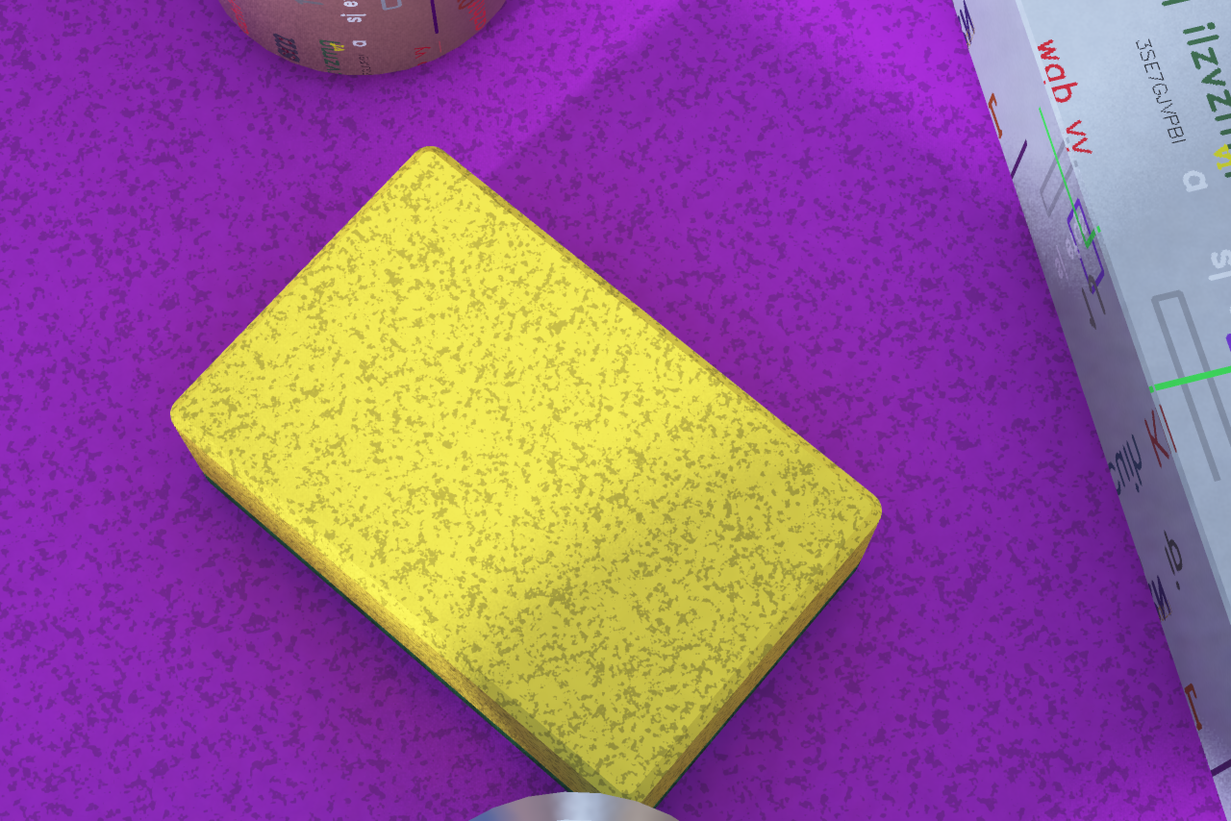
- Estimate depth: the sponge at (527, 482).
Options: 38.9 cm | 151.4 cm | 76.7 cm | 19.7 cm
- 38.9 cm
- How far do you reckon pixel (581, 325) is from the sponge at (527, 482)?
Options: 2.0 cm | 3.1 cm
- 3.1 cm
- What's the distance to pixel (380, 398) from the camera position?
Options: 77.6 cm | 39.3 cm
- 39.3 cm
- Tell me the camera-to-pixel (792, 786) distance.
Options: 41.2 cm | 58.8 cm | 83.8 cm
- 41.2 cm
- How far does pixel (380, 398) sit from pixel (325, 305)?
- 2.0 cm
